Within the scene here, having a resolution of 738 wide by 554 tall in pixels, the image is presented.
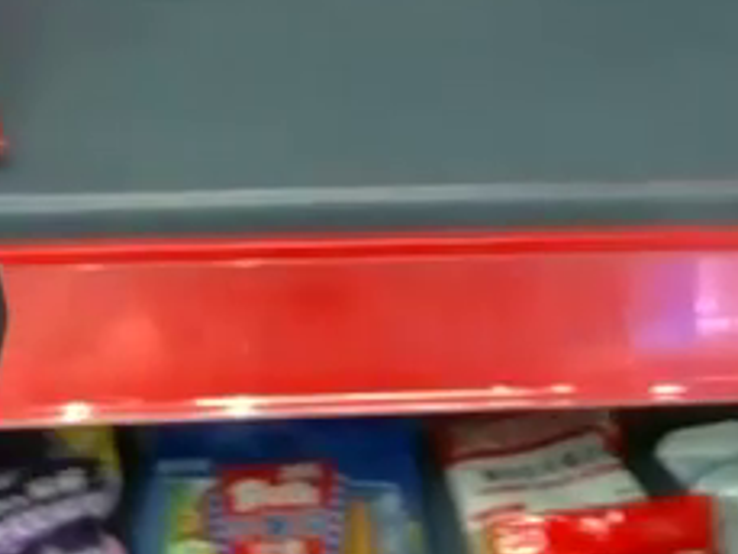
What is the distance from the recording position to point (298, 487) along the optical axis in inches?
22.65

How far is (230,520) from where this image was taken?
556 mm

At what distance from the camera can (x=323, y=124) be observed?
24.1cm

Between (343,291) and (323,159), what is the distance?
0.109ft

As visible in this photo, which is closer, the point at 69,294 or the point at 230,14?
the point at 69,294

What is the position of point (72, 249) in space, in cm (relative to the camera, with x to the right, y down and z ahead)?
(-5.8, -0.5, 20.7)

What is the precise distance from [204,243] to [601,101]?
3.98 inches

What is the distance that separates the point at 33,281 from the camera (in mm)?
206

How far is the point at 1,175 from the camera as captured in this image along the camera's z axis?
0.222 m

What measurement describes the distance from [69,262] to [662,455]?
1.593ft

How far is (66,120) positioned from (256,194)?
5.2 cm

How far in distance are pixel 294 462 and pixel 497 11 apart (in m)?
0.358

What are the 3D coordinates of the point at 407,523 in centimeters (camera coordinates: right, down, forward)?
(2.0, 13.4, 57.3)

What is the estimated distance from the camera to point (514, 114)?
0.810ft

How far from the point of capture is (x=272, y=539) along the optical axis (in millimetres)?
549

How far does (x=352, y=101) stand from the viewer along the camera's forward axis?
248mm

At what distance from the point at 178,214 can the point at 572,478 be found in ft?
1.412

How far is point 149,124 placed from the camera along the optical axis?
0.239m

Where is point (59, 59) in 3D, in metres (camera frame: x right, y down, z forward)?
(-0.075, -0.052, 0.258)
